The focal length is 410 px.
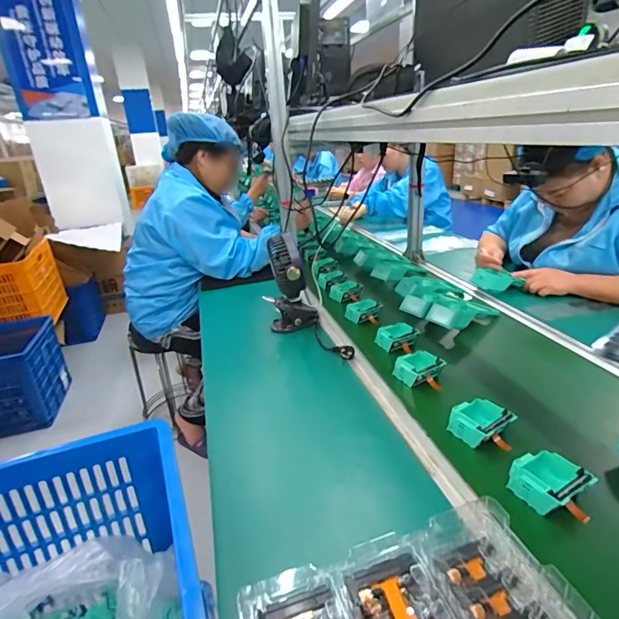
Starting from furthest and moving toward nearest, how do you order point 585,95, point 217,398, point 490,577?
point 217,398 → point 490,577 → point 585,95

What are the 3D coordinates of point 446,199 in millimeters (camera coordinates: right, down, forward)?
(776, -626, 2336)

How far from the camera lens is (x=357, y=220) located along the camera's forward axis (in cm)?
227.1

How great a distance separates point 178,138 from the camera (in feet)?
5.013

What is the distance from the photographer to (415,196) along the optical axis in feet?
4.768

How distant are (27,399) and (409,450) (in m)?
2.000

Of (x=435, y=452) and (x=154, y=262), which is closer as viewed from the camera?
(x=435, y=452)

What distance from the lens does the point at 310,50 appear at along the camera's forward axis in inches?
49.42

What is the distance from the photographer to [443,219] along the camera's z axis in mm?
2333

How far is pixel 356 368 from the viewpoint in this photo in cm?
85.9

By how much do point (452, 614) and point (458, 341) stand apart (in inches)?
27.19

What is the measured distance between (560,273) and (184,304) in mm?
1231

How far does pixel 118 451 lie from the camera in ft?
2.098

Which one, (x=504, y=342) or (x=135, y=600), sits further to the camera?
(x=504, y=342)

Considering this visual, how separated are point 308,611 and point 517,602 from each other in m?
0.187

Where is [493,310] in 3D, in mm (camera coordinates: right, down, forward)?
(474, 4, 1060)

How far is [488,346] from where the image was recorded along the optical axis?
3.086ft

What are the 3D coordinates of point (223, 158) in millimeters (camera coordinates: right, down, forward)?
(-328, -574, 1567)

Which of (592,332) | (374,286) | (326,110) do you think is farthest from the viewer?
(374,286)

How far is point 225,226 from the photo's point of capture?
147.3 centimetres

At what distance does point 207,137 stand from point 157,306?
65.6cm

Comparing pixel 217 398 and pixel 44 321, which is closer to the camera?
pixel 217 398

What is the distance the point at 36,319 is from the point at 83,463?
1.950 meters
